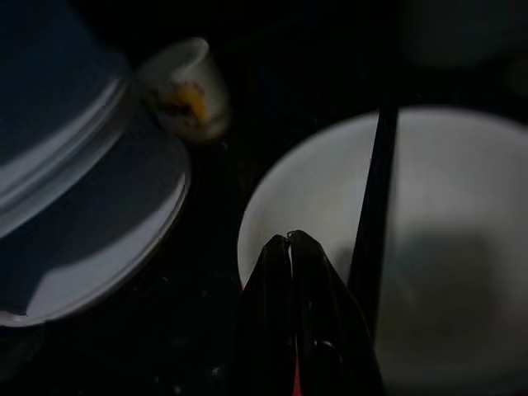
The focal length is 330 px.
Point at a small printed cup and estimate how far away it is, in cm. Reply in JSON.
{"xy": [186, 94], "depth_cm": 31.1}
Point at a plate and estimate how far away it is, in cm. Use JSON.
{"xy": [74, 253], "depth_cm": 28.5}
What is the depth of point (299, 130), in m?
0.316
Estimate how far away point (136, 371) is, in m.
0.212
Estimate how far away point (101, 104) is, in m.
0.224
